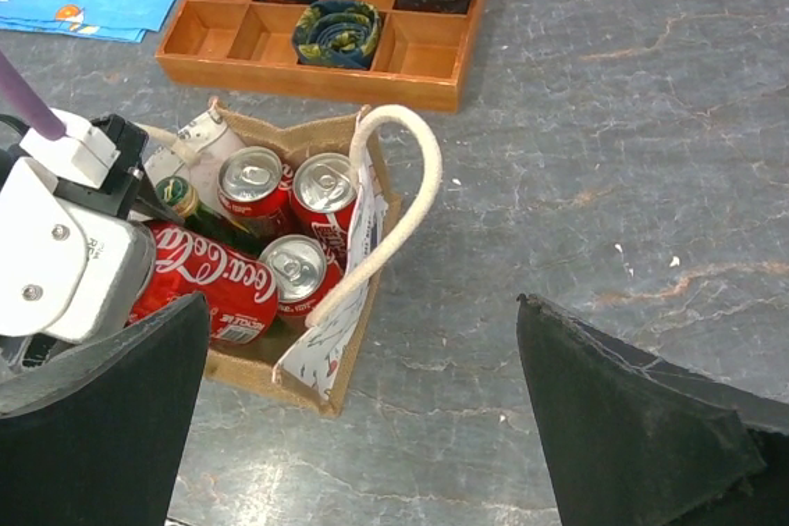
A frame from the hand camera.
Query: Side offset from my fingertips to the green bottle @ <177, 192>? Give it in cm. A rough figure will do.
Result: 13cm left
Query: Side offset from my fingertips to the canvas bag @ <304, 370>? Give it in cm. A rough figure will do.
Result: 4cm left
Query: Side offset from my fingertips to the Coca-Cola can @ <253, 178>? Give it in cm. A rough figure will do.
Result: 9cm left
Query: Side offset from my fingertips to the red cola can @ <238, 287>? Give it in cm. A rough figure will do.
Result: 8cm left
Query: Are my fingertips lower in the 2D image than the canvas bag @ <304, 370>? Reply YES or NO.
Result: NO
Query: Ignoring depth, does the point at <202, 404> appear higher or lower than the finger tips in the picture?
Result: lower
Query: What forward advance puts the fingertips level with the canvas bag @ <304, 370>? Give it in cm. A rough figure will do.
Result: 9cm
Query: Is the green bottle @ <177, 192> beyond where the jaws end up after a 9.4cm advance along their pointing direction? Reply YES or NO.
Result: YES
